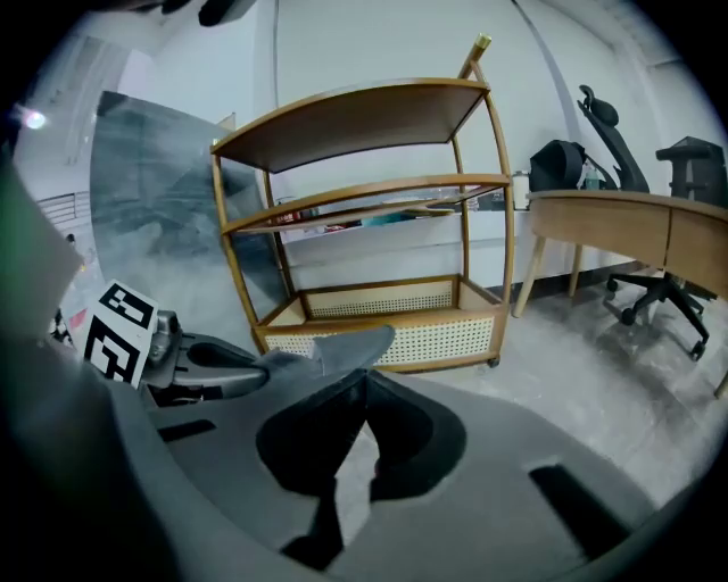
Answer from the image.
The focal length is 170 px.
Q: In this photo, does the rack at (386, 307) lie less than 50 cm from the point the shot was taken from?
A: no
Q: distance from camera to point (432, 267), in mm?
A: 606 mm
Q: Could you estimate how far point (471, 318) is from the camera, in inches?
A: 13.4 in
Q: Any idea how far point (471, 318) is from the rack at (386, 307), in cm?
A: 36.0 cm
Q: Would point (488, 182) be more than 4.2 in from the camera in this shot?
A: yes
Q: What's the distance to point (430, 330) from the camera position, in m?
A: 0.359 m
